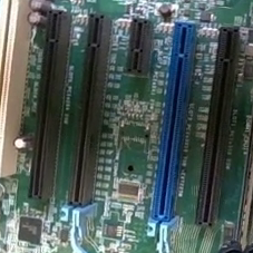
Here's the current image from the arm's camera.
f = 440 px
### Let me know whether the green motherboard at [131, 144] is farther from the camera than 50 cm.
No

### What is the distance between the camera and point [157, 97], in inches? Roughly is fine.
Roughly 8 in

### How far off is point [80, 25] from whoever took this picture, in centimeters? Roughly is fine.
Roughly 22 cm

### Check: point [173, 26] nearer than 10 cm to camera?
No

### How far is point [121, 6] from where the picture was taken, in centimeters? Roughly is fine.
Roughly 21 cm

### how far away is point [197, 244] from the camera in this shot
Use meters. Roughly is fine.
Roughly 0.20 m

